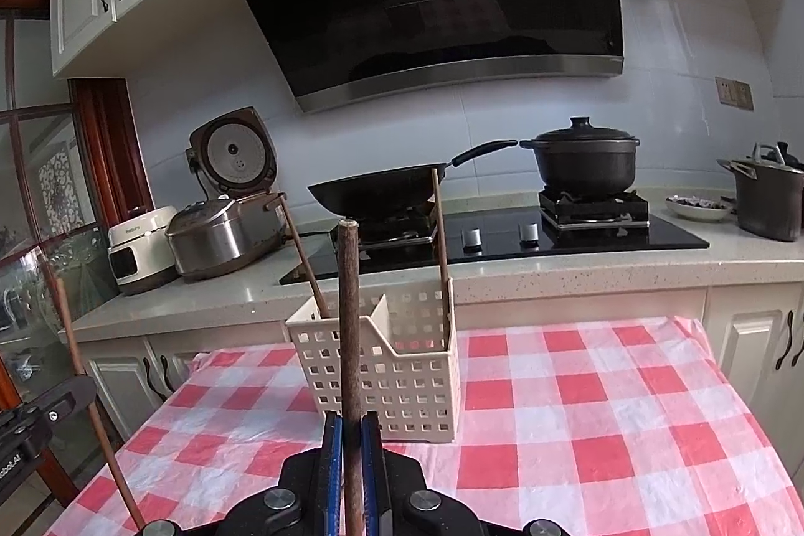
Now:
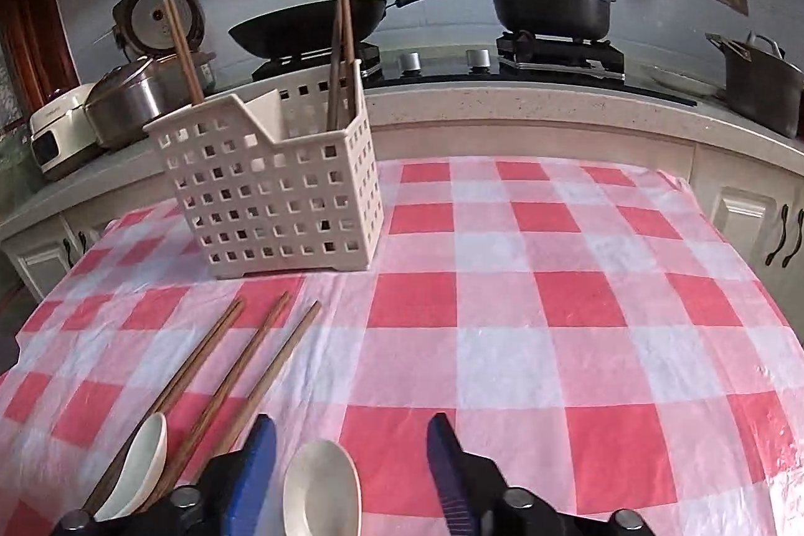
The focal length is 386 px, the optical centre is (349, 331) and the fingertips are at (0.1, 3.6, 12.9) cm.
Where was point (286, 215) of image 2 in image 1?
[397, 404]
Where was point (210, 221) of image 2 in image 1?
[333, 401]
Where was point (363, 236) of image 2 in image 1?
[452, 421]
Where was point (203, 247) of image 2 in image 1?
[320, 415]
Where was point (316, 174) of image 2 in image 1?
[424, 379]
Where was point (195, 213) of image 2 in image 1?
[321, 393]
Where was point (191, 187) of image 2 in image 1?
[321, 374]
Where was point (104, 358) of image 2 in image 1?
[235, 496]
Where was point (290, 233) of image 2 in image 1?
[398, 416]
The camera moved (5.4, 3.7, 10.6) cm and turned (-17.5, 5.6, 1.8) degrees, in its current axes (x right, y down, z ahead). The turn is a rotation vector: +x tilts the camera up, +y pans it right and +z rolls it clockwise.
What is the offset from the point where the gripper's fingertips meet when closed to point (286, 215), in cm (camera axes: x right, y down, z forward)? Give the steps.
In image 1: (397, 404)
Lens distortion: small
Without the rotation = (397, 404) rotated by (17.5, -5.6, -1.8) degrees = (359, 284)
Shift in x = 359 - 286 = 73 px
Pixels from centre = 359 - 349 = 10 px
Depth = (focal length · move right - pixels from centre · move ahead) / shift = (386 · 5.4 - 10 · 10.6) / 73 = (2084.4 - 106) / 73 = 1978.4 / 73 = 27.1 cm
Right of the camera ≈ -4.6 cm
Down from the camera ≈ -8.4 cm
Offset = (right, down, depth) - fingertips = (-4.6, -8.4, 27.1) - (0.1, 3.6, 12.9) = (-4.7, -12.0, 14.2) cm
Between the fingers? no
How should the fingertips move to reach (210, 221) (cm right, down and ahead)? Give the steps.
In image 1: (333, 401)
Lens distortion: too large to triangulate
Estimated depth ≈ 27.5 cm
Right of the camera ≈ -10.8 cm
Down from the camera ≈ -8.4 cm
Offset = (right, down, depth) - fingertips = (-10.8, -8.4, 27.5) - (0.1, 3.6, 12.9) = (-10.9, -12.0, 14.6) cm
Between the fingers? no
